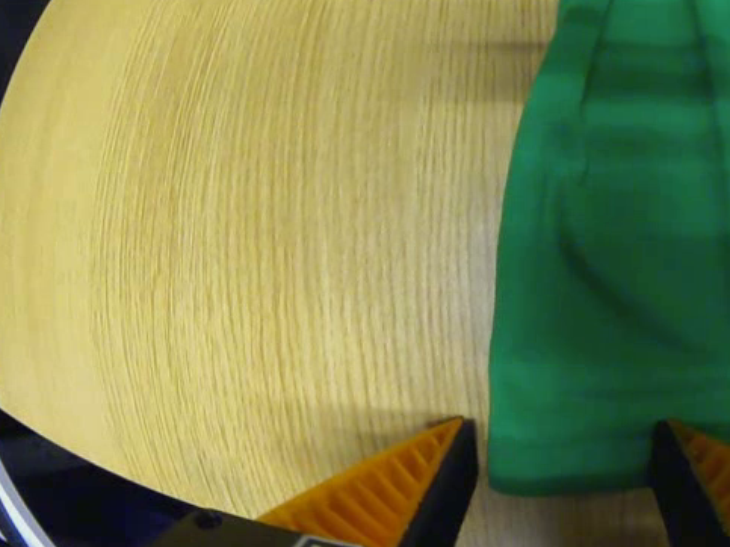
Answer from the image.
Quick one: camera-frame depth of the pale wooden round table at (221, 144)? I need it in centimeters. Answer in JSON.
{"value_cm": 18.1}

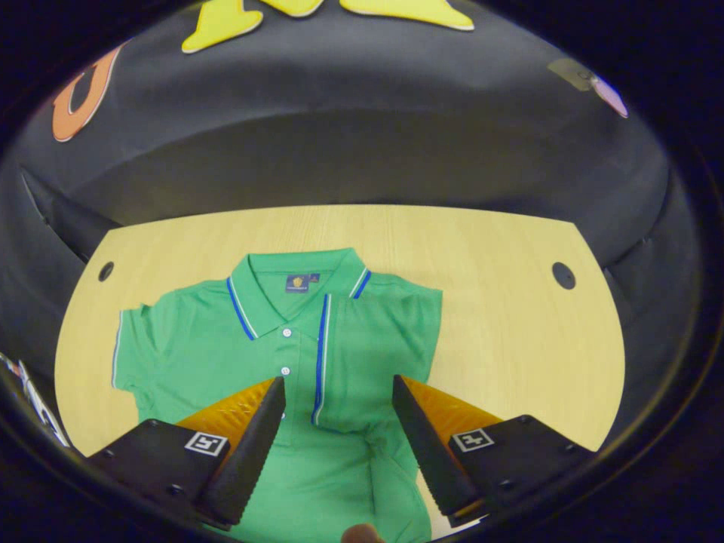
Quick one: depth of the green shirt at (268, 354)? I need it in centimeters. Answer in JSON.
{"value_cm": 22.9}

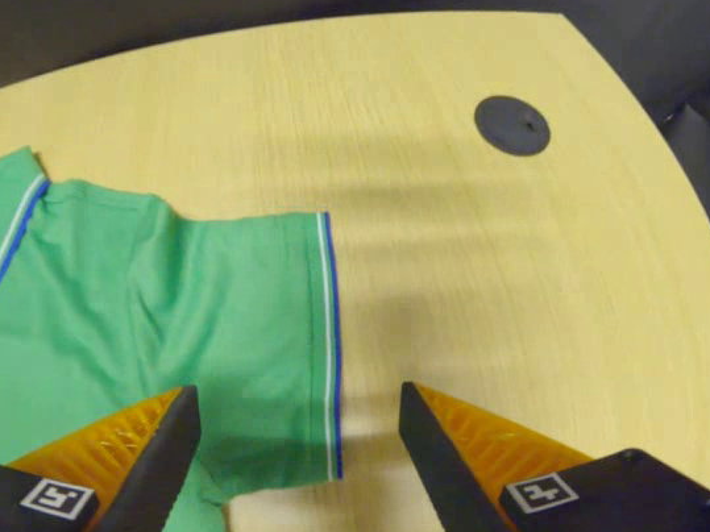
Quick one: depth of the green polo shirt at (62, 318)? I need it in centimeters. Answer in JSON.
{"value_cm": 19.0}

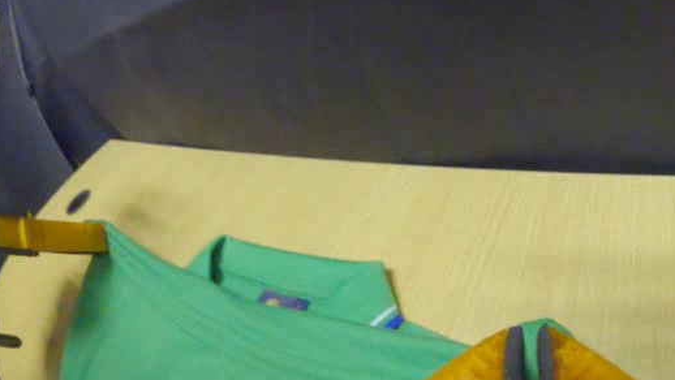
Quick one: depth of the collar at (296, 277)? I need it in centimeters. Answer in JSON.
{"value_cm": 26.9}

